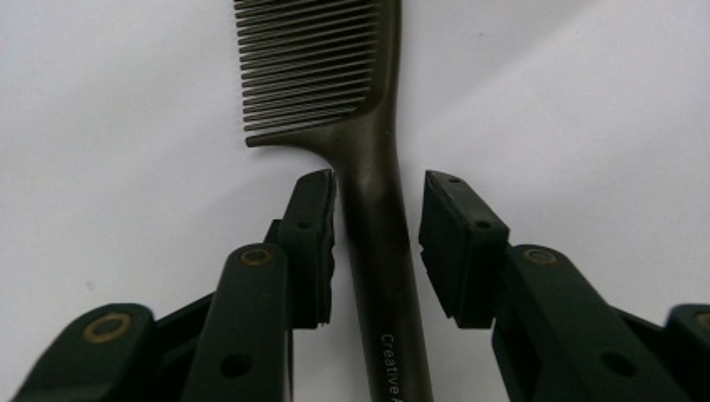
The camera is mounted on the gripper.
Input: Tell me how far into the scene point x=77, y=116 sits, measured from the camera. (Unit: mm)
Output: Somewhere near 111 mm.
Input: How far do you reckon point x=185, y=42 is from point x=126, y=384 in mm?
Output: roughly 98 mm
Input: More than 230 mm between the camera and point x=77, y=36?
Output: No
Input: Along the viewing direction, how far away is point x=185, y=42 in mm?
Output: That's 110 mm.
Input: How much distance separates the camera from point x=144, y=103 in mm?
Output: 111 mm, roughly.
